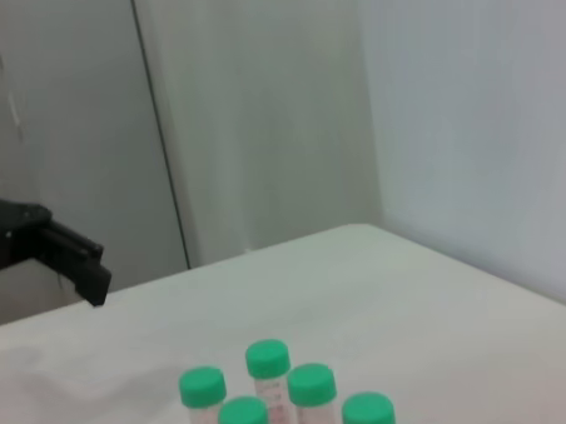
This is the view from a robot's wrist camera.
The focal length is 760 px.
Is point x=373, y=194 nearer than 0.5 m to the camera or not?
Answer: no
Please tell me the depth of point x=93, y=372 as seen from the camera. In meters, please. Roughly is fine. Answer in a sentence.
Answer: The camera sees point x=93, y=372 at a depth of 0.6 m.
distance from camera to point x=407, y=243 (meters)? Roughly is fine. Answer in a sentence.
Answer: From where the picture was taken, point x=407, y=243 is about 0.8 m away.
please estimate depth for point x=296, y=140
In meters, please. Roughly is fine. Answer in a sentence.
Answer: Point x=296, y=140 has a depth from the camera of 1.2 m.
